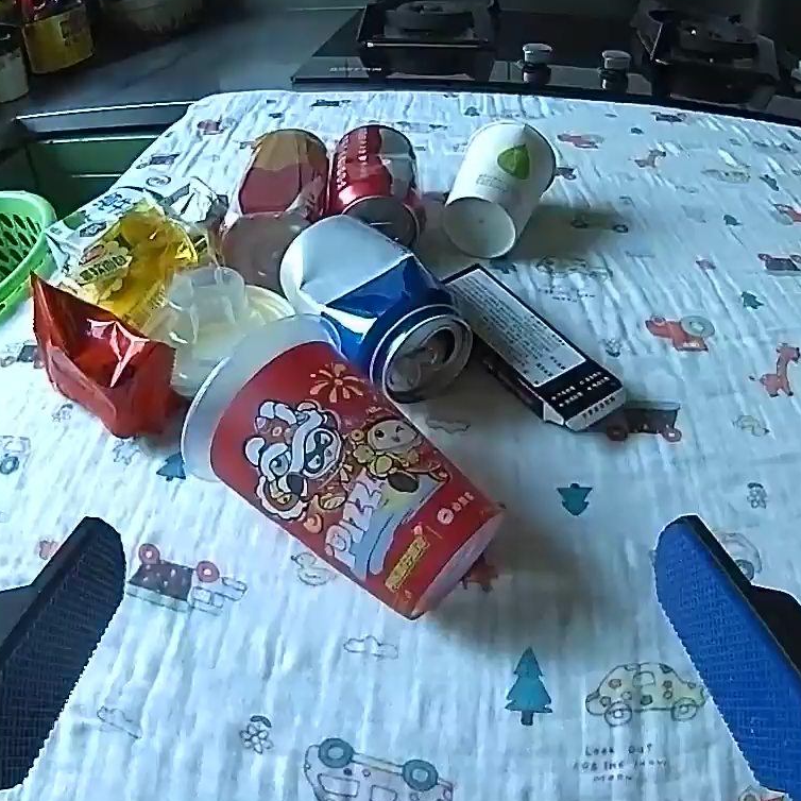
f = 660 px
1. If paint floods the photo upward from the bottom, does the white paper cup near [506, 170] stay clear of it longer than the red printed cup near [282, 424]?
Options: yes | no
yes
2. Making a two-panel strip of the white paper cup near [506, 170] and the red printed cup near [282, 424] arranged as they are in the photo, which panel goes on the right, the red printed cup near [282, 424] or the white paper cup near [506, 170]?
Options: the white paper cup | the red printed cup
the white paper cup
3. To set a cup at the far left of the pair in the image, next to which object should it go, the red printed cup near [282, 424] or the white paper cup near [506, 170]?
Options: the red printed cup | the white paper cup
the red printed cup
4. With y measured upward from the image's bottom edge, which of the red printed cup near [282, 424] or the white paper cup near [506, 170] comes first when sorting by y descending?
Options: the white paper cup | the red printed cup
the white paper cup
